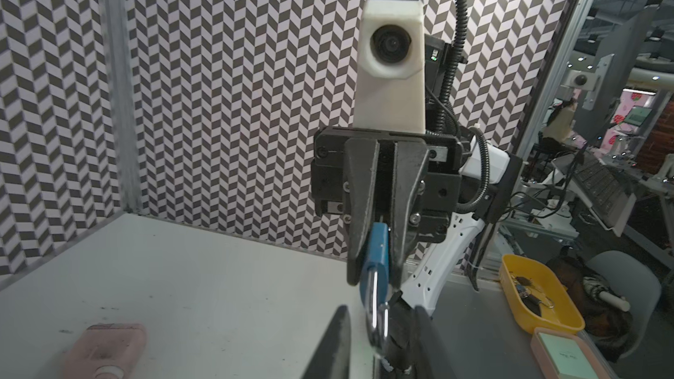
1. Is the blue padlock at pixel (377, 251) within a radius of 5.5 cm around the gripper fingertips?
yes
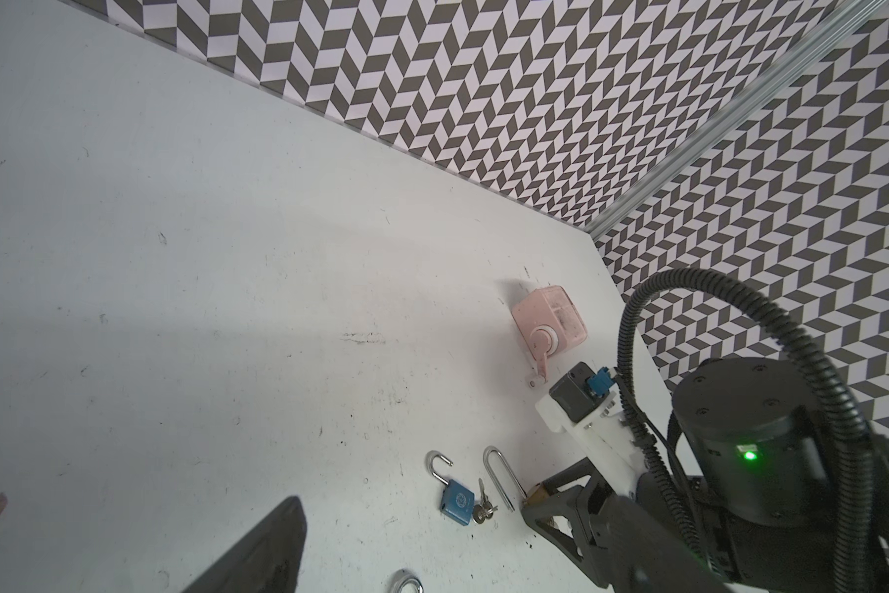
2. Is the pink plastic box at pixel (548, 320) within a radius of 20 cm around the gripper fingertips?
no
